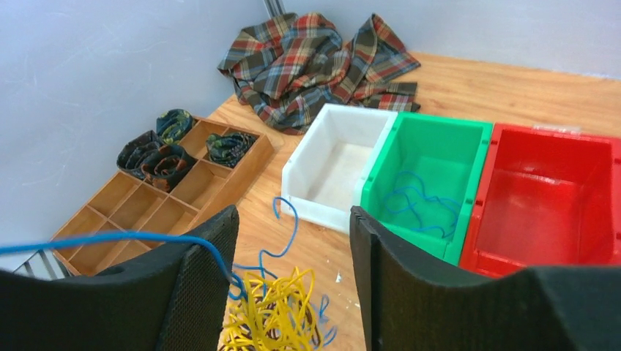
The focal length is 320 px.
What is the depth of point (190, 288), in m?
0.086
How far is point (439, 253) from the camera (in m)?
0.351
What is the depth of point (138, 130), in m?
0.662
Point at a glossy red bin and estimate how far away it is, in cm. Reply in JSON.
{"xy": [546, 216], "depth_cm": 37.5}
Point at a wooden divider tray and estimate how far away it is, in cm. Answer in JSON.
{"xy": [130, 206], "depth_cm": 55.7}
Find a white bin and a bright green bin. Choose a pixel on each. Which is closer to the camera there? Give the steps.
White bin: pixel (329, 166), depth ≈ 52.3 cm
Bright green bin: pixel (434, 149), depth ≈ 45.7 cm
Compare the depths: 45.7 < 52.3
Closer to the camera: bright green bin
